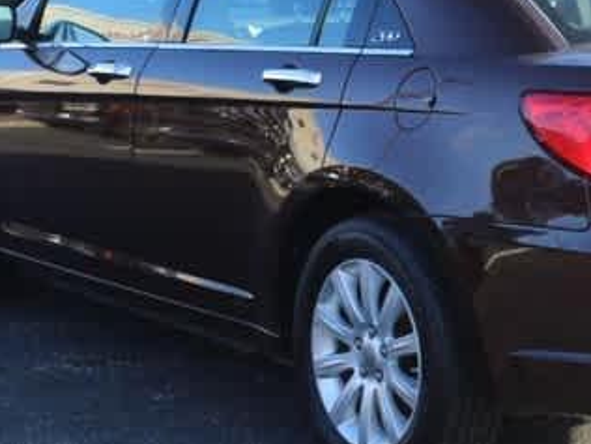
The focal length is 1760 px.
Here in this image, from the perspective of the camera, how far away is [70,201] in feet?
19.9

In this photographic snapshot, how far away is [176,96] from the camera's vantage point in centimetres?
543

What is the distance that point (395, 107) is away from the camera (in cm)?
460

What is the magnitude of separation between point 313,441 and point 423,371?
764 millimetres

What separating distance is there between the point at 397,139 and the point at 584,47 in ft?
1.79

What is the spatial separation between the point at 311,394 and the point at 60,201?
1.56 meters

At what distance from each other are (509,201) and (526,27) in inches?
19.5

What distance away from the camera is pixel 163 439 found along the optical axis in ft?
17.2

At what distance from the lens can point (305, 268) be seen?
194 inches

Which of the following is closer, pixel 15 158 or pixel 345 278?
pixel 345 278

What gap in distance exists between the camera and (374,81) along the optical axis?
15.4ft

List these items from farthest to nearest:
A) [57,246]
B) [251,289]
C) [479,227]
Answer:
[57,246], [251,289], [479,227]

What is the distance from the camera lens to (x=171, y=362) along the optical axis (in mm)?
6146

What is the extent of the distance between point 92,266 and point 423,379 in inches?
71.8

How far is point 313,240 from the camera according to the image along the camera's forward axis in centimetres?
503

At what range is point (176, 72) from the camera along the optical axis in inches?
215

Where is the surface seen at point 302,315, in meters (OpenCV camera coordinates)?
(0.02, 0.26, 4.95)

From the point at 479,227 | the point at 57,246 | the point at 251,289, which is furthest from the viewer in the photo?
the point at 57,246

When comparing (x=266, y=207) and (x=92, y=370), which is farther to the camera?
(x=92, y=370)

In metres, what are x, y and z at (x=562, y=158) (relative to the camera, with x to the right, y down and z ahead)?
(0.63, -0.15, 4.14)

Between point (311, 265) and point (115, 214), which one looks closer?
point (311, 265)

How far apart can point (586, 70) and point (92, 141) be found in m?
2.20

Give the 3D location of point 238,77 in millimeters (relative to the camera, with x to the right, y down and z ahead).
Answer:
(-167, -422, 5186)
